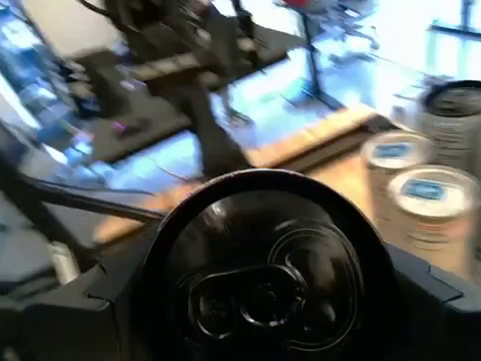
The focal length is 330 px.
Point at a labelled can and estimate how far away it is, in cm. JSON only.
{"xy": [458, 104], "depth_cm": 24.3}
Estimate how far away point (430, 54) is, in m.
2.690
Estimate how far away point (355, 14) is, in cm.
301.6
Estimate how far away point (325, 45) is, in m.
3.192
